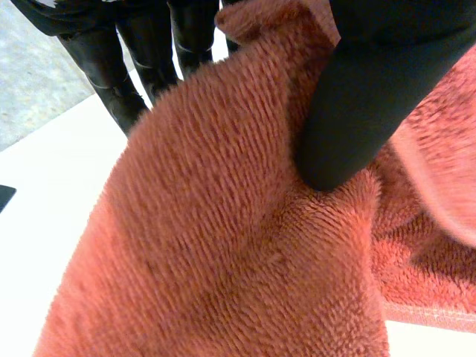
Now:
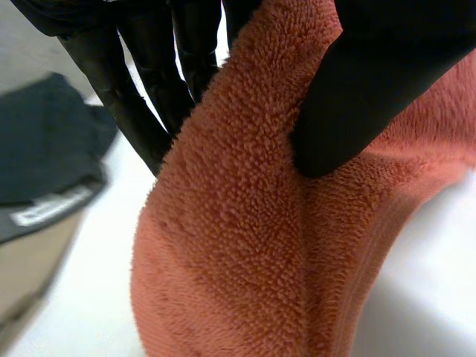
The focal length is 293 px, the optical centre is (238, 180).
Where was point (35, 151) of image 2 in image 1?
out of view
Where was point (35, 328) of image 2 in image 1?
out of view
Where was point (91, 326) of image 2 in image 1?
out of view
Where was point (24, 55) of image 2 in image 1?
out of view
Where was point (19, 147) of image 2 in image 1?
out of view
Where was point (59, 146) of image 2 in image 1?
out of view
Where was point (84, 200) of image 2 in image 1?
out of view
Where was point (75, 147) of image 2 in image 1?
out of view
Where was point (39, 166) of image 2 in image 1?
out of view
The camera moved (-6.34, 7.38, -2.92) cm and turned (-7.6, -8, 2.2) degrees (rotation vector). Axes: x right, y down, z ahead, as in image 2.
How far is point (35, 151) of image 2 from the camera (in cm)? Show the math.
Match in image 1: out of view, so can't triangulate
Depth ≈ 32.3 cm
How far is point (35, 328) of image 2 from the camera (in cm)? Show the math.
Match in image 1: out of view, so can't triangulate
Depth ≈ 24.1 cm
